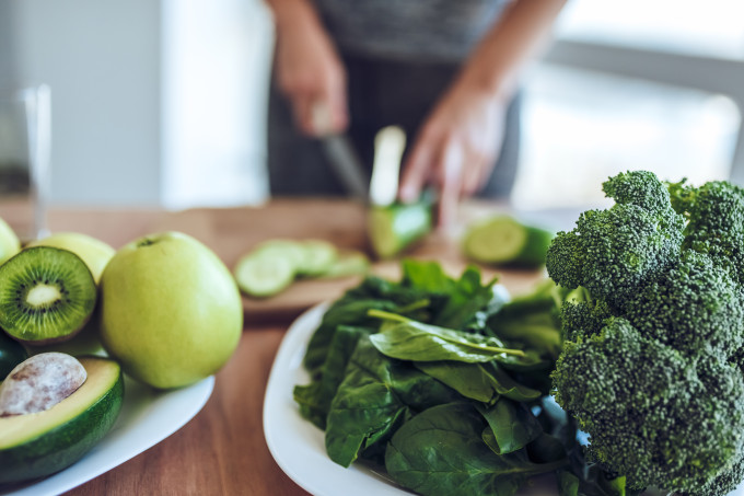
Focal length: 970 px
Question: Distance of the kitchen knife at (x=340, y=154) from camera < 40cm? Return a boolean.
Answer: False

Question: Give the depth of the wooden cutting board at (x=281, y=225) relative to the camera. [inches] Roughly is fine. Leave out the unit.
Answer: 34

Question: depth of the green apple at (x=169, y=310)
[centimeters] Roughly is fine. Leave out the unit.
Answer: 50

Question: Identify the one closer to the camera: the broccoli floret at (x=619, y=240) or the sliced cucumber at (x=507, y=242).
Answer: broccoli floret

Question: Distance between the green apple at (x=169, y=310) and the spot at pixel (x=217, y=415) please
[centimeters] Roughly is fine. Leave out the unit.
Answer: 7

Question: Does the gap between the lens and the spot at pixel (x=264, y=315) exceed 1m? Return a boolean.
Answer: False

